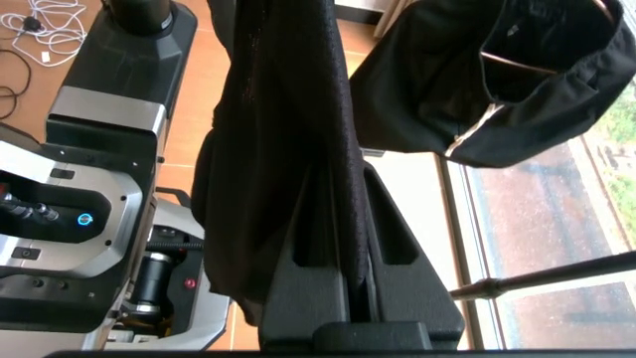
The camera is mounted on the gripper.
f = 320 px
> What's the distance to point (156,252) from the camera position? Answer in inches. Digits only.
39.1
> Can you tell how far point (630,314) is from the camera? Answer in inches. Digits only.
34.8
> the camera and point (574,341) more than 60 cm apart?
yes
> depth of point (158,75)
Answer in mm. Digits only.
497
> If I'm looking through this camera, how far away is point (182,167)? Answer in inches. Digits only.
52.0
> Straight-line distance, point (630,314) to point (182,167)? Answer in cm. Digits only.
155.7
